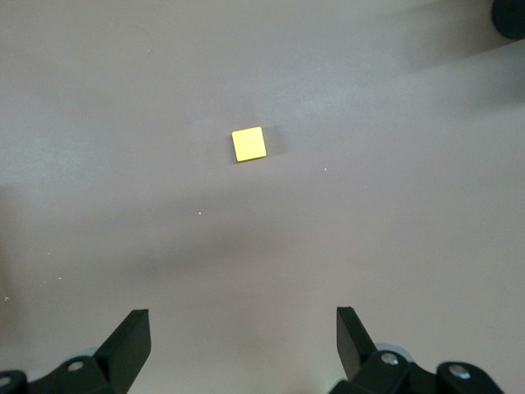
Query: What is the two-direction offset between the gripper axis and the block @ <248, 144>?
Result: Left by 12 mm and up by 105 mm
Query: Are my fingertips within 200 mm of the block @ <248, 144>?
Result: No
